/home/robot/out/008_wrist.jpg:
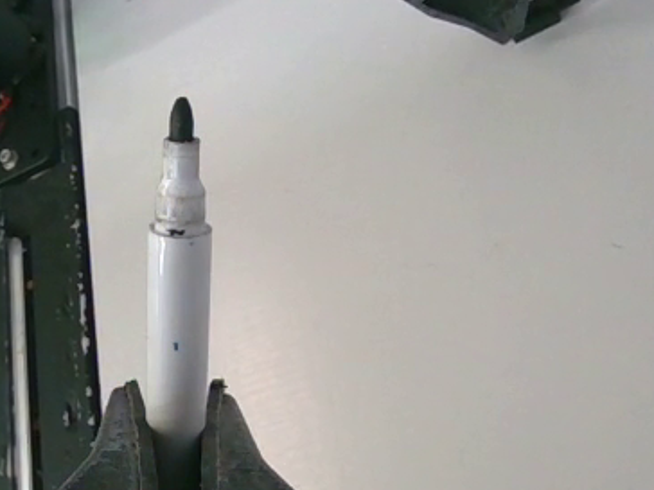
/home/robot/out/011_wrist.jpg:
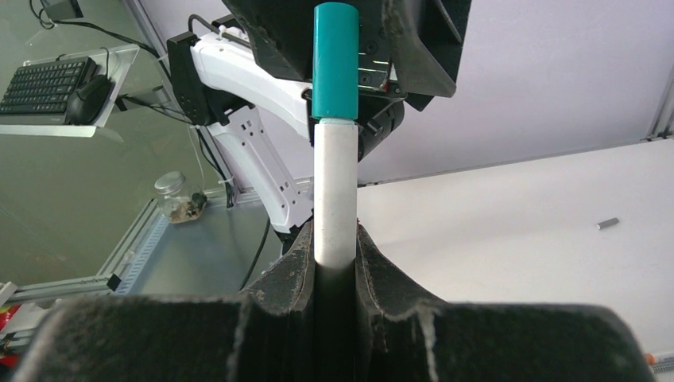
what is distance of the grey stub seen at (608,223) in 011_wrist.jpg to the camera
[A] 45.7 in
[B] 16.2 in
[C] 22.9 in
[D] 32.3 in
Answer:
C
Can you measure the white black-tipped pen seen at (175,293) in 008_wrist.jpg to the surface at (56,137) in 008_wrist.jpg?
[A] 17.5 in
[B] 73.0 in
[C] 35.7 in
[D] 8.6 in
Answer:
A
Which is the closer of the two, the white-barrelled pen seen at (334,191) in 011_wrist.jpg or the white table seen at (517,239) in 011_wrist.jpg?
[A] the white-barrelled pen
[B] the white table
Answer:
A
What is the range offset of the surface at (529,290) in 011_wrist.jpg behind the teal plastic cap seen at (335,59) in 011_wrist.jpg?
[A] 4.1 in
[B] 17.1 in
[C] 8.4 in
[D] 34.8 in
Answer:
B
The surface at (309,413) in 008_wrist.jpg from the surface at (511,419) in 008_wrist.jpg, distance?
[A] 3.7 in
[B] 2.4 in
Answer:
A
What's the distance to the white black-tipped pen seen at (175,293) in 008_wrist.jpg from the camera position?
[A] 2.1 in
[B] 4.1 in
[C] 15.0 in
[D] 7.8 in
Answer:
B
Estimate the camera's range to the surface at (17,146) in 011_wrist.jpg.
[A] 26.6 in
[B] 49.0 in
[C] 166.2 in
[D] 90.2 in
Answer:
B
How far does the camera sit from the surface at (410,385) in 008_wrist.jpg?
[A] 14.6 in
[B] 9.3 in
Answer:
A
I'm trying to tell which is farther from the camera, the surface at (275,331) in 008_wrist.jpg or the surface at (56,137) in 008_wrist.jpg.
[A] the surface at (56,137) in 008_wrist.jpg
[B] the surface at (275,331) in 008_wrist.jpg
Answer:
A
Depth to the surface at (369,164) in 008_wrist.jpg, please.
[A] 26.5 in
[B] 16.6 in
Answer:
B
